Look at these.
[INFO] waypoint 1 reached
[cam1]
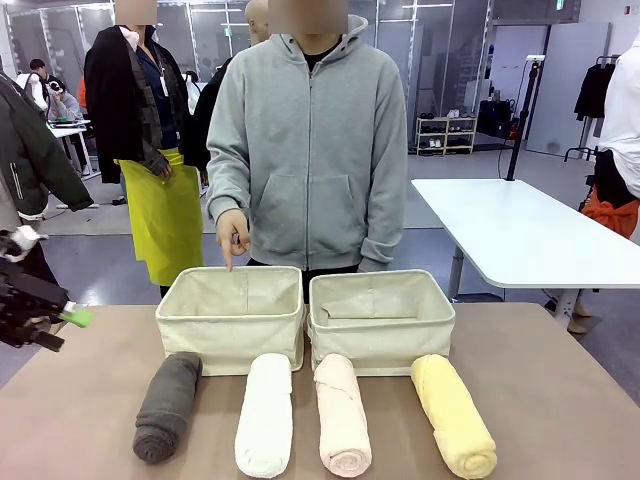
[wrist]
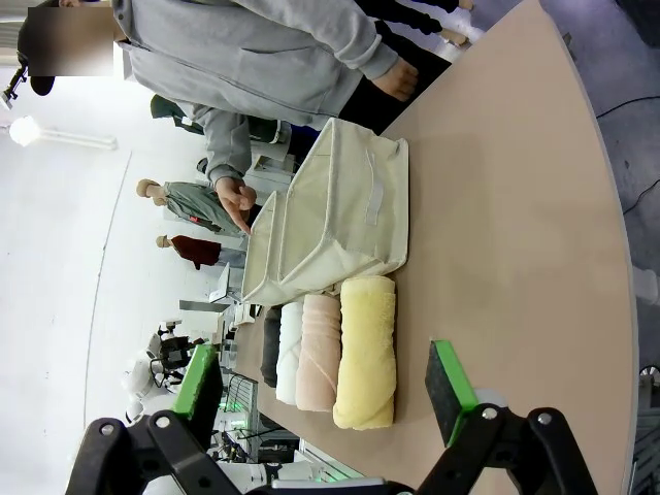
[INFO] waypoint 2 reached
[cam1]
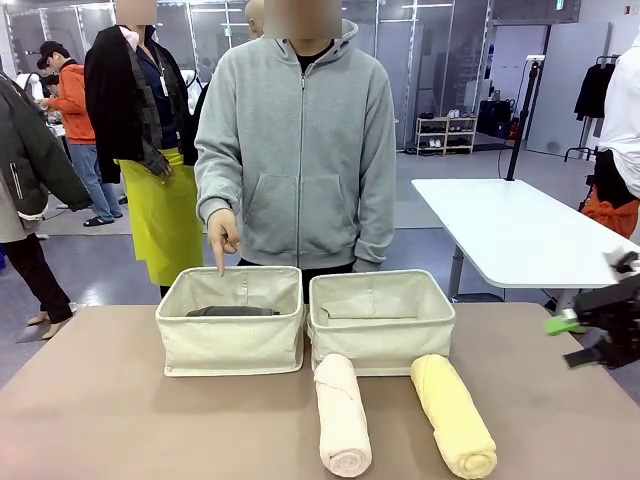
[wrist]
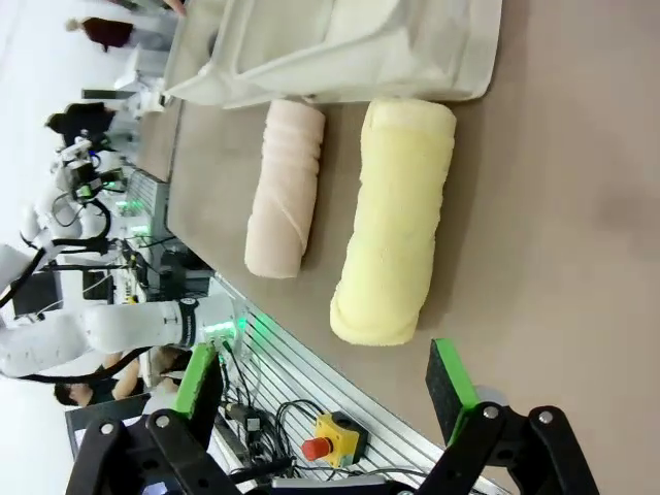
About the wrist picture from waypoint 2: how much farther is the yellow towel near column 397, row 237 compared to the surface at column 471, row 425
0.7ft.
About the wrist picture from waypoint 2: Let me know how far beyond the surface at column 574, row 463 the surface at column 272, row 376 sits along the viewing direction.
2.5ft.
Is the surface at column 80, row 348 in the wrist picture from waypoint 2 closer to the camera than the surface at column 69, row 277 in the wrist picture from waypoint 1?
Yes.
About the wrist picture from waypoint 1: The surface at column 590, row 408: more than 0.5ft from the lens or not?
Yes.
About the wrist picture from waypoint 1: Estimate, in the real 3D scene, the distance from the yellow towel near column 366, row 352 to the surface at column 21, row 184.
19.3ft.
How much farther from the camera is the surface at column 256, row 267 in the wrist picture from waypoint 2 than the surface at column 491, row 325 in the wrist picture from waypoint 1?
0.3ft.
